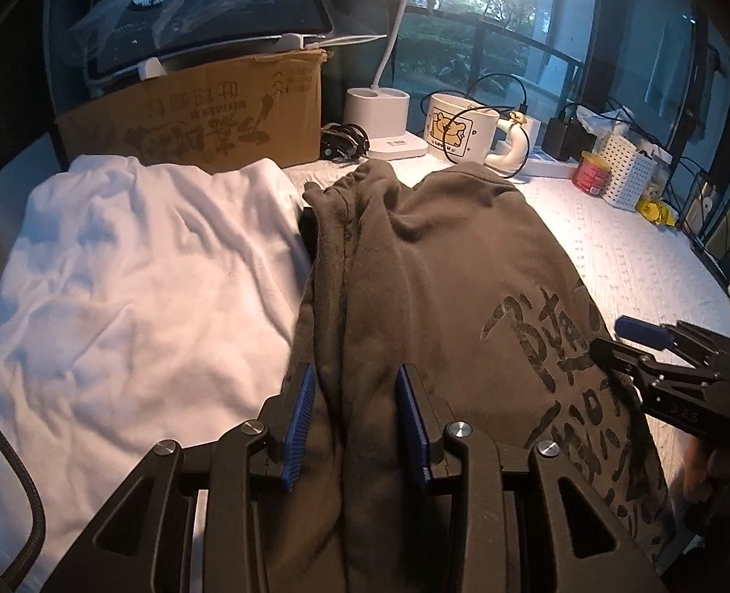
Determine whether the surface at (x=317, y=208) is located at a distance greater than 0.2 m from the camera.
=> no
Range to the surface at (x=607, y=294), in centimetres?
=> about 21.8 cm
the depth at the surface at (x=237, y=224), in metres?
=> about 0.180 m
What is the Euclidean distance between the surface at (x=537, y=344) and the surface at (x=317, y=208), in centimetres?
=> about 14.8 cm
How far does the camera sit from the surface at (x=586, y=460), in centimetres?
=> about 10.5 cm
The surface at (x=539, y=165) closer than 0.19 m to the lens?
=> no
